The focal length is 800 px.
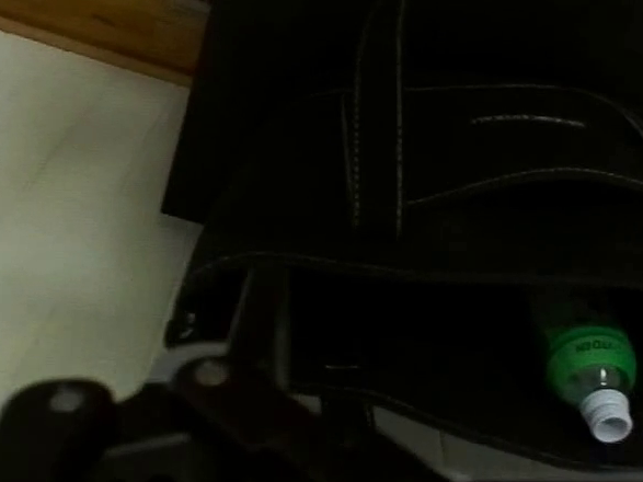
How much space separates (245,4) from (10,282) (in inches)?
12.60

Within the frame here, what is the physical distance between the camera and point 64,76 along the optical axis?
109.7cm

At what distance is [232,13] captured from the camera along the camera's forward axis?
72.8cm

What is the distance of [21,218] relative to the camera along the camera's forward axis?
78.8 cm

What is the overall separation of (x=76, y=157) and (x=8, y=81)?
0.648 feet

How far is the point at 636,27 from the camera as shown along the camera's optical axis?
693 millimetres

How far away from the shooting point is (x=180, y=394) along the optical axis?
11.3 centimetres

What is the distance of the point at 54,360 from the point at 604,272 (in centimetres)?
41.8

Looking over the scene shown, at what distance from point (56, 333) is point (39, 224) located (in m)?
0.165

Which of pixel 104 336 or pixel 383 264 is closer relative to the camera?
pixel 383 264

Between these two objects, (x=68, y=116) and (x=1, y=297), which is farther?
(x=68, y=116)

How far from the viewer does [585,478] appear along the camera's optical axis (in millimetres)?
628

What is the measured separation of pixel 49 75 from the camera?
3.561ft

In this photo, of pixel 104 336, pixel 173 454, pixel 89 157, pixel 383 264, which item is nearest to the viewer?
pixel 173 454

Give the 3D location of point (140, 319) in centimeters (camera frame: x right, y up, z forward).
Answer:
(-15.8, -6.8, 71.2)

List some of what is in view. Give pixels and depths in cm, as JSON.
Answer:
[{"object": "green bottle", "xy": [593, 358], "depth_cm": 55.7}]

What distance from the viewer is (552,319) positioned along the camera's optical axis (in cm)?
59.5

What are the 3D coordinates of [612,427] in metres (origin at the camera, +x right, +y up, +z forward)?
(0.192, -0.123, 0.527)
